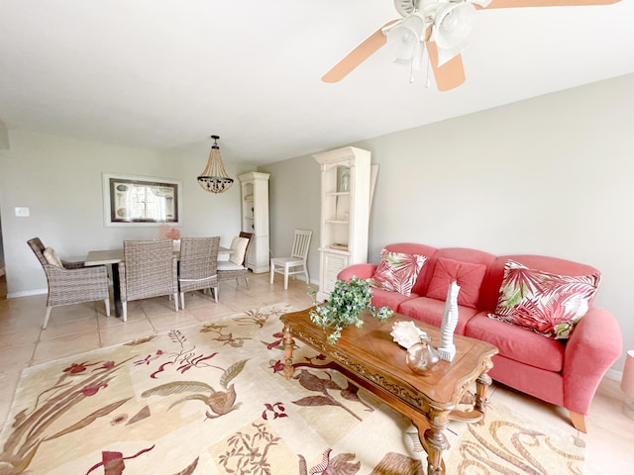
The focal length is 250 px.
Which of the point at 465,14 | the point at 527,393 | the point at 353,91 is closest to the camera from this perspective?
the point at 465,14

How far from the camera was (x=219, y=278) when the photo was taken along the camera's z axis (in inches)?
147

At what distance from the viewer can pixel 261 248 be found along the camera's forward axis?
5.37 m

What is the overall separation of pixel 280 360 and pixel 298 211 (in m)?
3.13

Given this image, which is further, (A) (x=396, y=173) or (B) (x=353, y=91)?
(A) (x=396, y=173)

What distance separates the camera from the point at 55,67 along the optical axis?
1.94 m

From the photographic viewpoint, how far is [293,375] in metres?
1.99

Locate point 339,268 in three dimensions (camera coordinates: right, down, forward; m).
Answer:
(0.31, 0.44, 3.58)

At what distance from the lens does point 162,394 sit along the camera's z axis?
70.0 inches

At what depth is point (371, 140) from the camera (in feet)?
11.7

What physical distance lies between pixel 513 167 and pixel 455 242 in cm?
89

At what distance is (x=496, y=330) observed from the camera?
186 cm

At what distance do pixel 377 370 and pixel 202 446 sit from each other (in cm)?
104

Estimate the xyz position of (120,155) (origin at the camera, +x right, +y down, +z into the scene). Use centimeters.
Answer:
(-330, -137, 427)

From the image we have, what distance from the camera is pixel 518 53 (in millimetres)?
1674

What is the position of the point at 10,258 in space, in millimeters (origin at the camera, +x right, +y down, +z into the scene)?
(-4337, 301, 3596)

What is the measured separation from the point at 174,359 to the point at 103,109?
2.72m

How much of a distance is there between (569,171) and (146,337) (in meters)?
4.16

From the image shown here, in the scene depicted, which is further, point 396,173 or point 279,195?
point 279,195

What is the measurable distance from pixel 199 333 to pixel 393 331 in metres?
2.07

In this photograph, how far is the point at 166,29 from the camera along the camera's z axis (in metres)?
1.51

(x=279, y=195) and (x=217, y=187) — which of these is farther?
(x=279, y=195)

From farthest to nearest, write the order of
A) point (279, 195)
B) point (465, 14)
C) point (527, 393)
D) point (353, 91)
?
point (279, 195) → point (353, 91) → point (527, 393) → point (465, 14)
